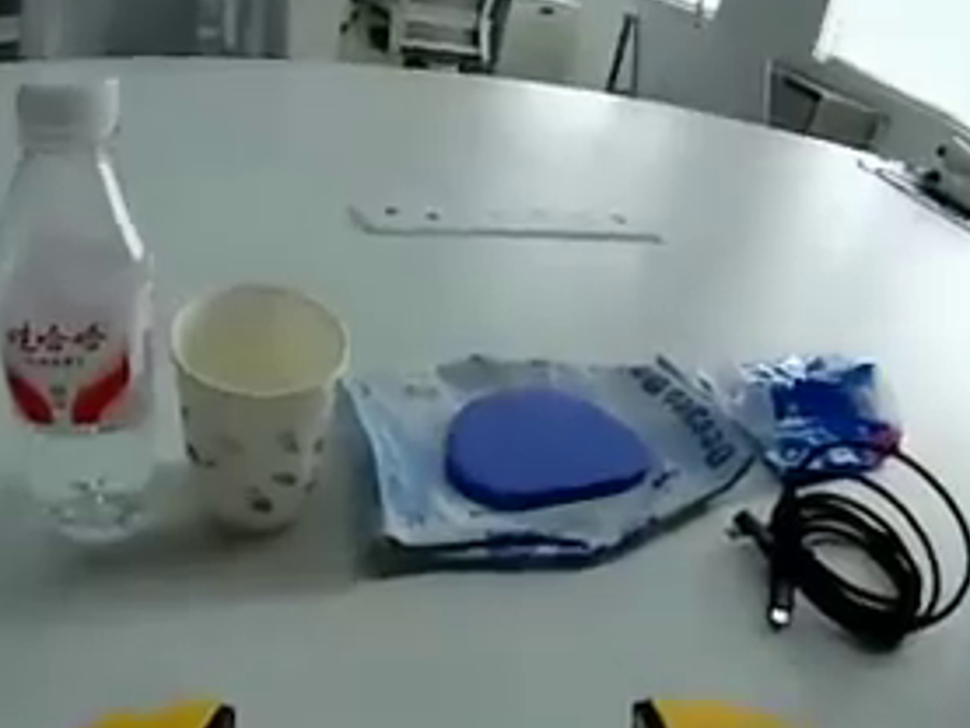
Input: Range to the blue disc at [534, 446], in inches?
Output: 13.9 in
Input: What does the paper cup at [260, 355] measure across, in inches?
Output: 2.0 in
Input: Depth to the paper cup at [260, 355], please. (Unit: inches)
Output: 11.6 in
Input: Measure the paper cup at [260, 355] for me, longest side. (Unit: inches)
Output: 3.8 in
